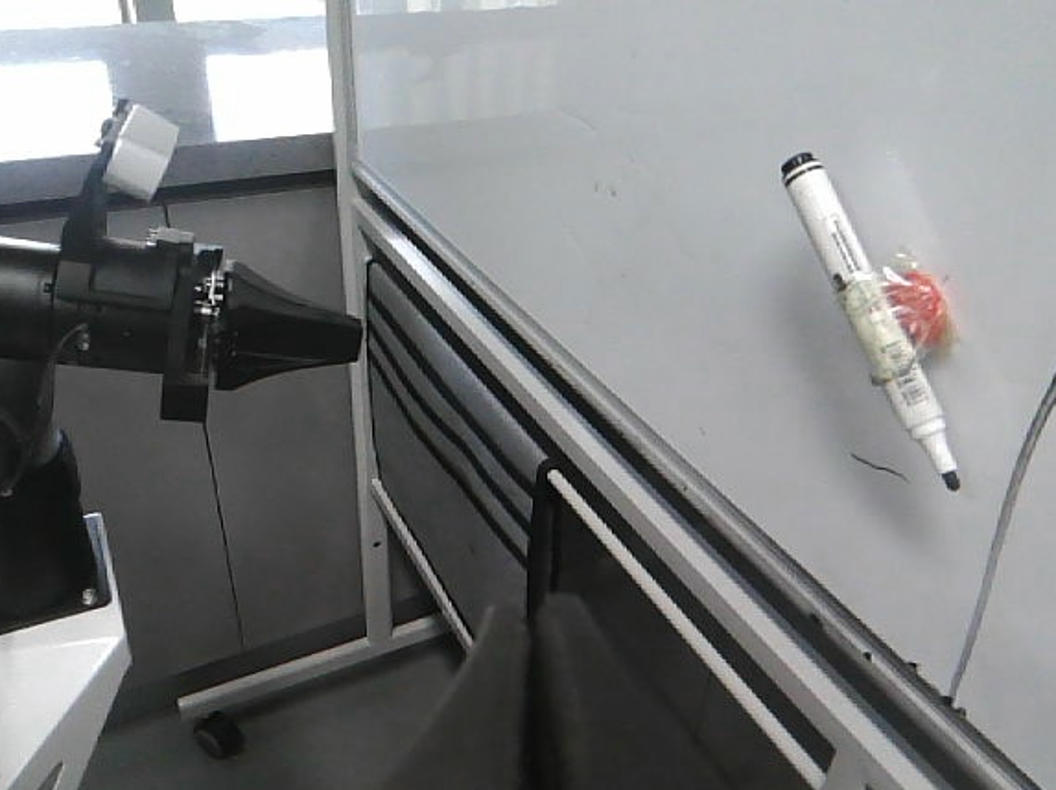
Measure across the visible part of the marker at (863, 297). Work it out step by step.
True size ≈ 13.8 cm
Opposite edges: (797, 155), (953, 491)
Size in the image = √((953 - 797)² + (491 - 155)²) = 370 px
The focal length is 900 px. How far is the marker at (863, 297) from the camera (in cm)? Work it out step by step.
Distance = focal length × true size / size in the image = 900 × 13.8 / 370 = 33.6 cm
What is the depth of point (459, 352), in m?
0.77
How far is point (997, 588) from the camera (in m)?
0.33
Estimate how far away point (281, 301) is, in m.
0.44
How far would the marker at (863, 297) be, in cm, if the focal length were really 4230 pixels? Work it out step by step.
Distance = focal length × true size / size in the image = 4230 × 13.8 / 370 = 157.8 cm
